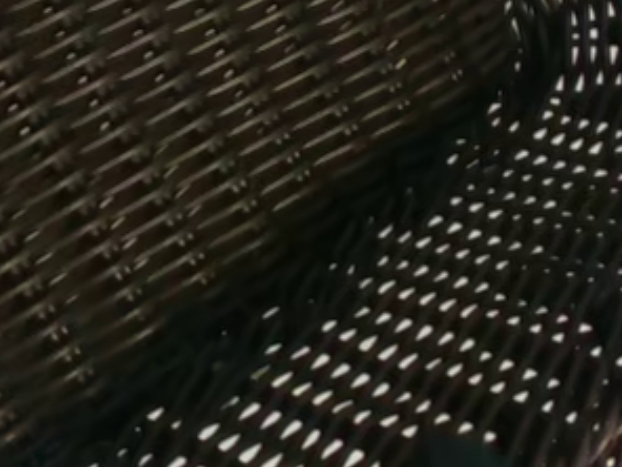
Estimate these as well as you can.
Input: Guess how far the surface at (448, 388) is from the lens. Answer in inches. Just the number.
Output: 7.2
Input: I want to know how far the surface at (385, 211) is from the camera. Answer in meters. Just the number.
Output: 0.214
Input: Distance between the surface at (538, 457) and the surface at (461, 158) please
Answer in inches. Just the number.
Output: 2.8
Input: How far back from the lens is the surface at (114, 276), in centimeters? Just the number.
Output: 18.5
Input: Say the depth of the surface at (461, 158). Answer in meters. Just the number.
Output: 0.223
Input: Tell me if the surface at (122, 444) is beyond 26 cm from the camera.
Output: no
